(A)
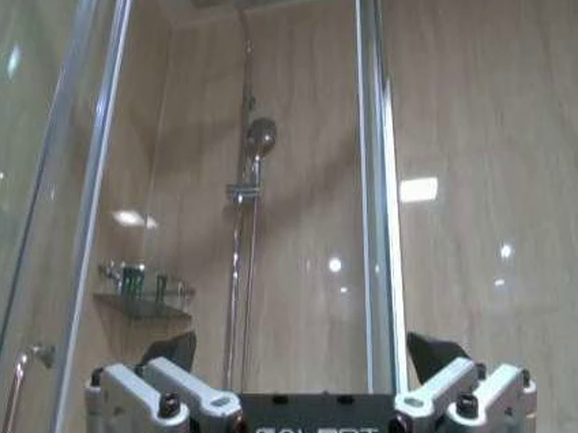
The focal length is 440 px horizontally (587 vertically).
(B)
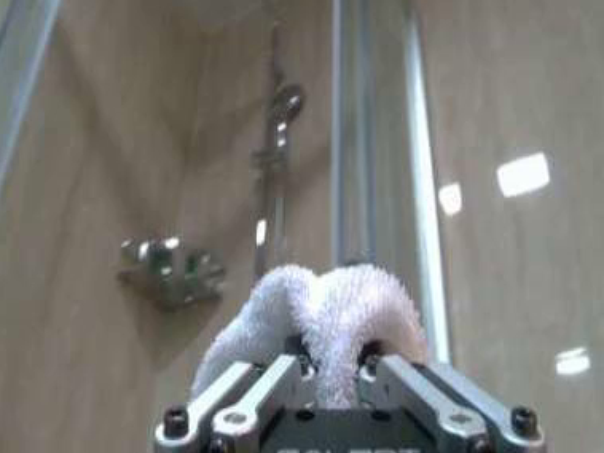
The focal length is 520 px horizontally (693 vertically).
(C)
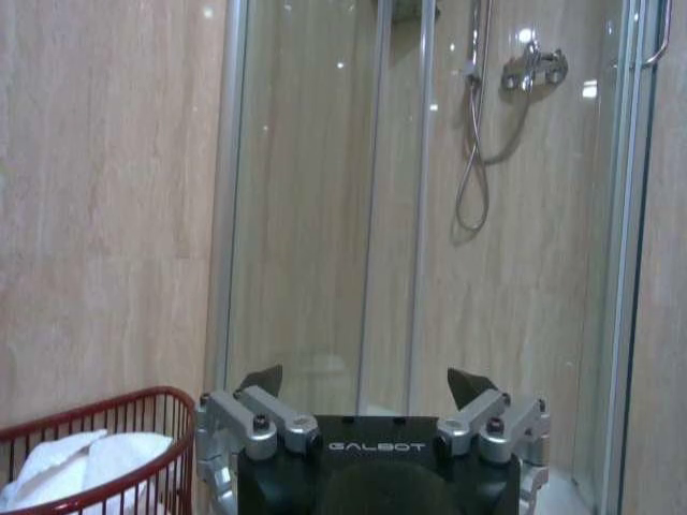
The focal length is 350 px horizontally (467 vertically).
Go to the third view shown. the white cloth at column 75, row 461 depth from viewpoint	0.5 metres.
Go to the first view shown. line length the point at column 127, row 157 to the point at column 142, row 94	0.2 metres.
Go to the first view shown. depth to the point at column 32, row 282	0.6 metres.
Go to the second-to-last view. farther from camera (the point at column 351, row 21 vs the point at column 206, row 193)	The point at column 206, row 193.
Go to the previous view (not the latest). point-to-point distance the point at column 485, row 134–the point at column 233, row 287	0.8 metres.
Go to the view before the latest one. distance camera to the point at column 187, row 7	1.9 metres.
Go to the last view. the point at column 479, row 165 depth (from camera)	1.3 metres.
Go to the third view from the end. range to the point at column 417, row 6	1.5 metres.
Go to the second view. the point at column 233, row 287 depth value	1.5 metres.
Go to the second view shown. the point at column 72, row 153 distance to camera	1.4 metres.
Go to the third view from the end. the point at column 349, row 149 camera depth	1.4 metres.
